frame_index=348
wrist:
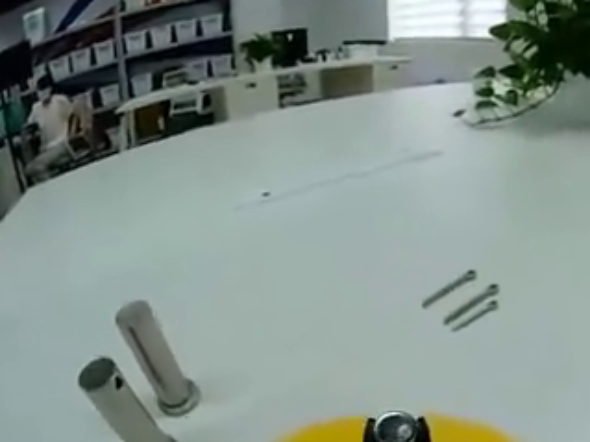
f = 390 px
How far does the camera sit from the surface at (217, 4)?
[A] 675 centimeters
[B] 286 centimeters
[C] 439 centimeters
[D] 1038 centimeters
C
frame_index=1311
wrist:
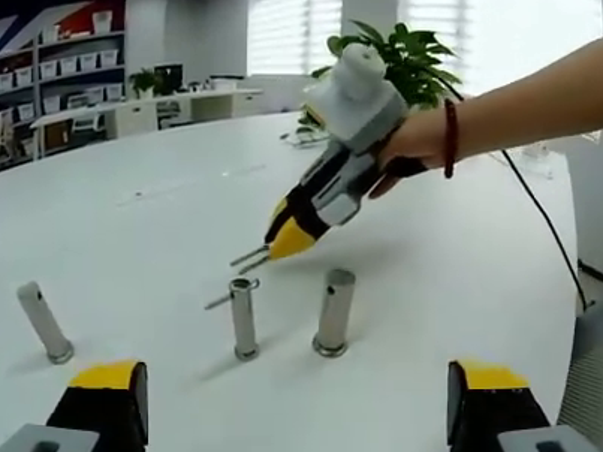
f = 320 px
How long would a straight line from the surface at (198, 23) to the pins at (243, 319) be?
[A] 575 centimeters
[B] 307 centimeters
A
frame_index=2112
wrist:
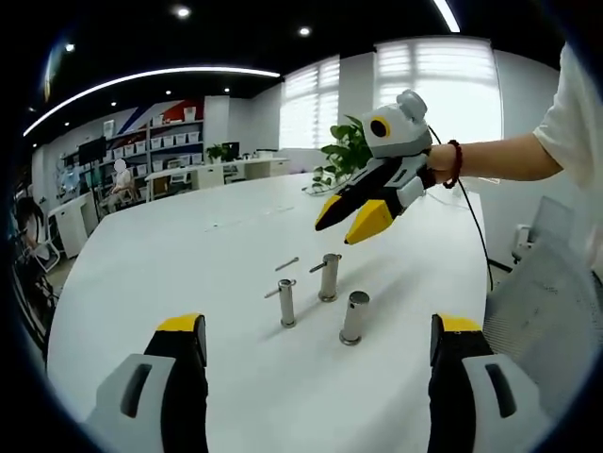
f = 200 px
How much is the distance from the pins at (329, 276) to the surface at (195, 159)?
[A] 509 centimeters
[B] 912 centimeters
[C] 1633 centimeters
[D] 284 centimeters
A
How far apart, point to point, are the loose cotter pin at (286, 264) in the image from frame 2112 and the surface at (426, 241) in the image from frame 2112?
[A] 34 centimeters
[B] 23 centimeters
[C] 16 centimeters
A
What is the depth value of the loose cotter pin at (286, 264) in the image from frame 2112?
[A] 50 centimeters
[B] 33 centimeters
B
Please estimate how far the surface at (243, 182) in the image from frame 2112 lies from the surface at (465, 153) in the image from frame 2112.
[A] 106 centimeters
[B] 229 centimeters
A
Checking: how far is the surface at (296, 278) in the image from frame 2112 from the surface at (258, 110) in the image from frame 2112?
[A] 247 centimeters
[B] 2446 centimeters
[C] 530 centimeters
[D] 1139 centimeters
C
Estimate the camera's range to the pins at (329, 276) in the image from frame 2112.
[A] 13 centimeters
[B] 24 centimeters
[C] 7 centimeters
B
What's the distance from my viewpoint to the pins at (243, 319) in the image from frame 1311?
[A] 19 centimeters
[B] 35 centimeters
A
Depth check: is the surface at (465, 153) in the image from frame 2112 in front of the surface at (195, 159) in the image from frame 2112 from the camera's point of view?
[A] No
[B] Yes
B
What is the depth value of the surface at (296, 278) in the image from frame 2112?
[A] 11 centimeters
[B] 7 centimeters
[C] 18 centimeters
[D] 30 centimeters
D
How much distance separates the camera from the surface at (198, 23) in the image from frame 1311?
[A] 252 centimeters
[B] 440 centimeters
B
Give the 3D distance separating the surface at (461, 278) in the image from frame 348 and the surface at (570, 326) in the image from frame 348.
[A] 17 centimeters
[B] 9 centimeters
B
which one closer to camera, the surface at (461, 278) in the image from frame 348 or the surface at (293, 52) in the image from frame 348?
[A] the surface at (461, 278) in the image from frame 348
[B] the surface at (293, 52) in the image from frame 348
A
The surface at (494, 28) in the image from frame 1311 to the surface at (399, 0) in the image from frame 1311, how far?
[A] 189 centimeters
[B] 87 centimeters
B
